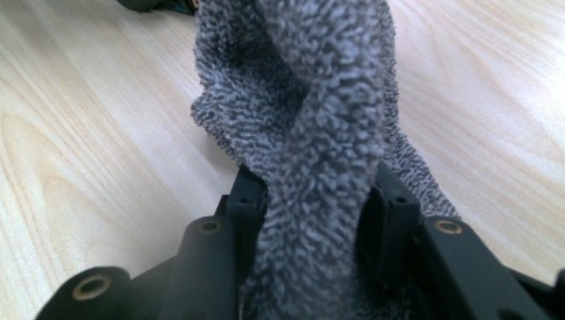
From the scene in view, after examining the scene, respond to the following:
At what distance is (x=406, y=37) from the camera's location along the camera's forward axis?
151 mm

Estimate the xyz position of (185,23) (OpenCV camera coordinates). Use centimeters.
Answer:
(-5.2, -7.3, 15.8)

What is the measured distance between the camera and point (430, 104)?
13.7cm

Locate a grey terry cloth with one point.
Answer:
(316, 100)

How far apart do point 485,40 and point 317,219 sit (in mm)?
145

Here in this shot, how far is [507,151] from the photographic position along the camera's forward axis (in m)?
0.128

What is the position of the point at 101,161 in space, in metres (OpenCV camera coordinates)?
(-0.081, 0.001, 0.132)

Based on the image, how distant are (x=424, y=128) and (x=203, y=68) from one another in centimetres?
9.8

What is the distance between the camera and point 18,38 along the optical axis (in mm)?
157

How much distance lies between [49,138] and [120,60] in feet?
0.164

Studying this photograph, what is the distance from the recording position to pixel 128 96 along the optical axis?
0.143m

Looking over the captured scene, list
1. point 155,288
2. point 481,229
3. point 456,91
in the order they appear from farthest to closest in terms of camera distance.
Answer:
point 456,91, point 481,229, point 155,288

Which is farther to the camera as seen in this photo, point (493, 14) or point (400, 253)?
point (493, 14)

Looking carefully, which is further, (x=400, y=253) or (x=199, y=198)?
(x=199, y=198)

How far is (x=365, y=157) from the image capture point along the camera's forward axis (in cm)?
6.7

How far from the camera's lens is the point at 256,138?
90 mm

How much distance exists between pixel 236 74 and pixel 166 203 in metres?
0.065

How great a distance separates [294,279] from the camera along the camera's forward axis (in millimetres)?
70
